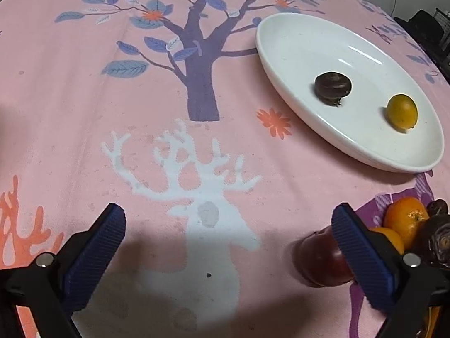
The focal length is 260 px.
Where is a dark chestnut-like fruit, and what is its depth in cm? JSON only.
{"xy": [332, 86], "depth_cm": 22.5}
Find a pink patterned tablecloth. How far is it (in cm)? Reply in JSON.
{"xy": [148, 153], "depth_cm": 16.7}
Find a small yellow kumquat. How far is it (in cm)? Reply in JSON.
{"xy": [402, 110], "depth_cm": 23.1}
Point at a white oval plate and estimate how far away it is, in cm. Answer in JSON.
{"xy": [285, 57], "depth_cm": 27.4}
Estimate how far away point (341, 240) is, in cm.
9.7
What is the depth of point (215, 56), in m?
0.25
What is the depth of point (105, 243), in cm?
8.7
